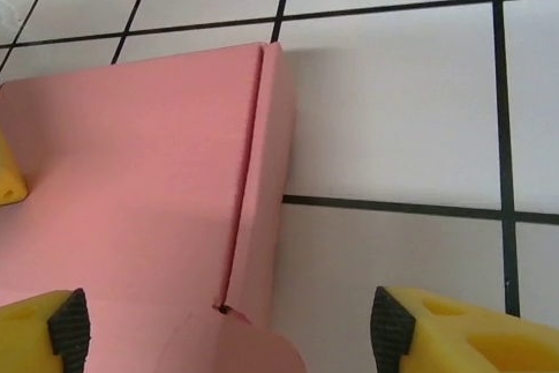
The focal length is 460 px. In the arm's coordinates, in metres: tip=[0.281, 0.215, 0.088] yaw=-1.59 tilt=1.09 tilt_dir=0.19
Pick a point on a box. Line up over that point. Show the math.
Box: pixel (128, 176)
Spot straight below the gripper: (316, 365)
Error right in the image ≈ -0.054 m
Error up in the image ≈ 0.063 m
Image right, in the arm's axes = (cos(yaw), sin(yaw)) = (cos(-1.59), sin(-1.59)) = (-0.019, -1.000)
Image up, in the arm's axes = (-sin(yaw), cos(yaw)) = (1.000, -0.019)
Move = error right × image right + error up × image up = -0.054 × (-0.019, -1.000) + 0.063 × (1.000, -0.019) = (0.064, 0.053) m
New position = tip + move = (0.281, 0.215) + (0.064, 0.053) = (0.345, 0.268) m
Length of the move = √(0.064² + 0.053²) = 0.083 m
Already lined up (within 0.02 m)? 0.083 ≥ 0.02, so no
